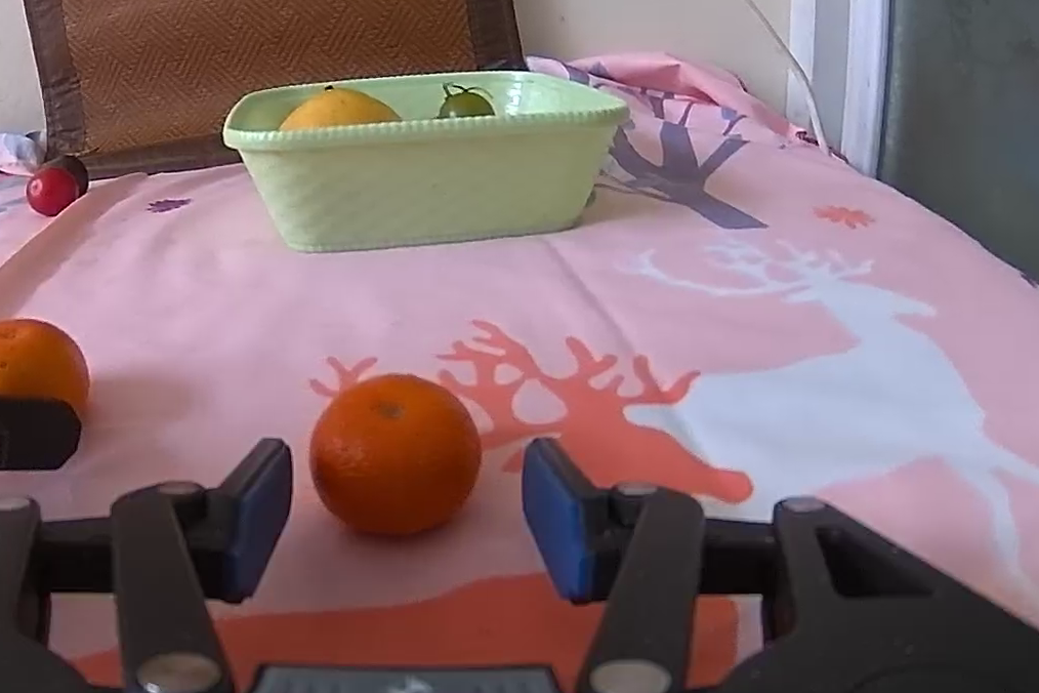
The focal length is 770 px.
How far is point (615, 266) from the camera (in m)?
0.283
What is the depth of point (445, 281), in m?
0.279
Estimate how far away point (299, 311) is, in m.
0.263
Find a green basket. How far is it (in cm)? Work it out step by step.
Pixel: (418, 178)
Edges: (250, 174), (609, 144)
Apparent size = sqrt((609 - 250)**2 + (174 - 144)**2) = 360 px
True size ~ 14.6 cm
Depth = focal length * true size / apparent size = 770 * 14.6 / 360 = 31.2 cm
